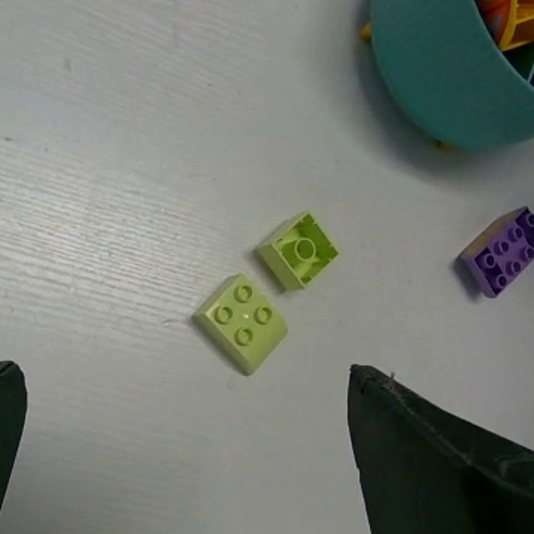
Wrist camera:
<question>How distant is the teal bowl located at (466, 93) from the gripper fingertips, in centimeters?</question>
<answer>25.8</answer>
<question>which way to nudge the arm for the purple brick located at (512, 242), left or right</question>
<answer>right</answer>
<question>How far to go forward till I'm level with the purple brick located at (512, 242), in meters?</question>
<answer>0.198</answer>
